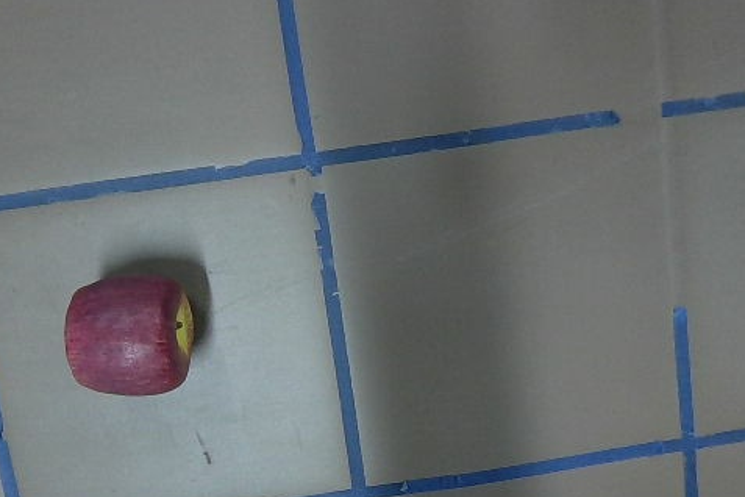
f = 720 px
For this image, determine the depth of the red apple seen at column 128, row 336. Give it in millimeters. 423 mm
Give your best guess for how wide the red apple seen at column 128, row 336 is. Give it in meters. 0.077 m
